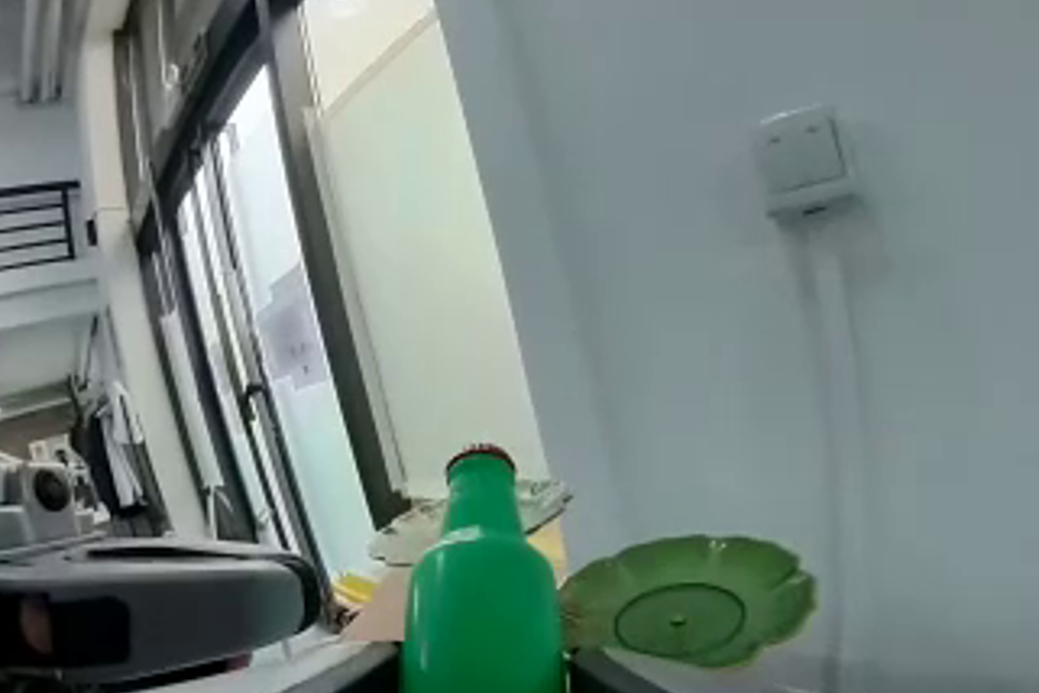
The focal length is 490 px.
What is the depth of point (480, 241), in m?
1.098
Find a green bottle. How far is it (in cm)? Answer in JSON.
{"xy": [480, 662], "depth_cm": 9.3}
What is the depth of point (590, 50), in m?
0.469
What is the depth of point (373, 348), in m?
1.508
